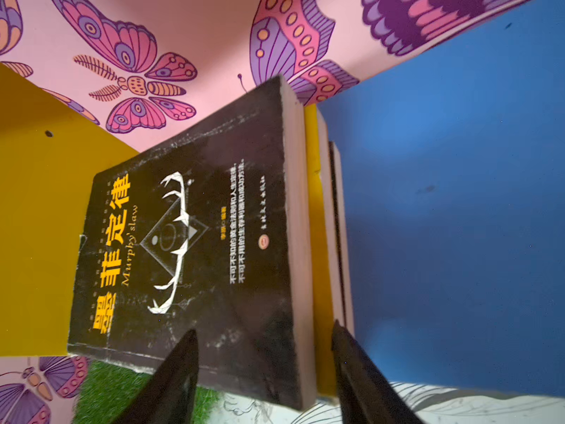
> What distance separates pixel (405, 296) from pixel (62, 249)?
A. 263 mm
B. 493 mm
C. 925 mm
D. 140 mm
A.
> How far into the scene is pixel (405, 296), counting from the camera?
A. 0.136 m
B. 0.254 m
A.
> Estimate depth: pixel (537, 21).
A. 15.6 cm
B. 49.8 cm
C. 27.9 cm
A.
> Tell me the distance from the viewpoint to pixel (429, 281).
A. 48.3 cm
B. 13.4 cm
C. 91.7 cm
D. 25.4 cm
B.
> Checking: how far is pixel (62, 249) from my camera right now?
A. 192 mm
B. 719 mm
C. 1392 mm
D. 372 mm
A.
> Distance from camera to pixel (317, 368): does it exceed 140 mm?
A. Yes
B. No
B.
